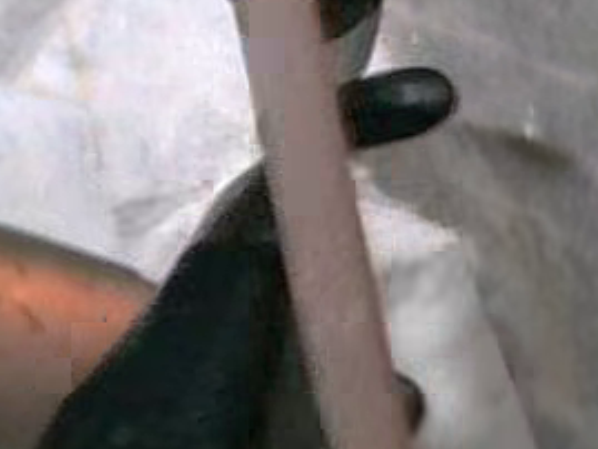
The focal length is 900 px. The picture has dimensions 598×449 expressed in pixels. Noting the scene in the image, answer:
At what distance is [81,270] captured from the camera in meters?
0.30

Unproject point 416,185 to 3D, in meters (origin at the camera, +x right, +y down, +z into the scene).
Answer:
(0.110, -0.036, 0.839)

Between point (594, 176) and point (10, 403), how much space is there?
63.8cm

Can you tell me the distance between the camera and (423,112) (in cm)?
83.6

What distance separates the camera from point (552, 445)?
77.5 centimetres

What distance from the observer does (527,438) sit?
78.0 cm

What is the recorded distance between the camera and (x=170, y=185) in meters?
0.90

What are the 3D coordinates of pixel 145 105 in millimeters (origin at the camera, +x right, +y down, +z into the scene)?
(-147, -118, 925)

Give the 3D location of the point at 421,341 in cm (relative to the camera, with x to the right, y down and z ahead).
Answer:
(11.0, 10.4, 81.4)

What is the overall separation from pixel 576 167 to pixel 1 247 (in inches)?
24.65

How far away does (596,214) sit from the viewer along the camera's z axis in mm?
797

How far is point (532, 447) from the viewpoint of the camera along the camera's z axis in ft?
2.55

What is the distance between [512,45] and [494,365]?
30.1cm

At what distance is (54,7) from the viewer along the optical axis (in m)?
0.97

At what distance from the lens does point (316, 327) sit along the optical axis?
0.07 metres

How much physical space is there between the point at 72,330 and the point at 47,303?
1.1 centimetres

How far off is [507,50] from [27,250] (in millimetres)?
641
